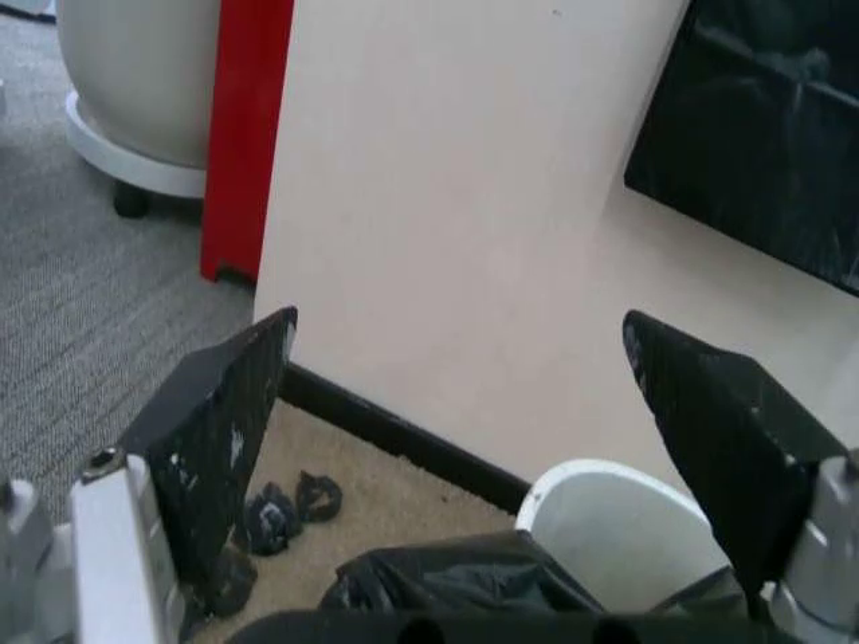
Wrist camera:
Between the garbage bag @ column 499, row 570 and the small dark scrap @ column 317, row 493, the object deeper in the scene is the small dark scrap.
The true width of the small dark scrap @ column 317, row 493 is 6 cm.
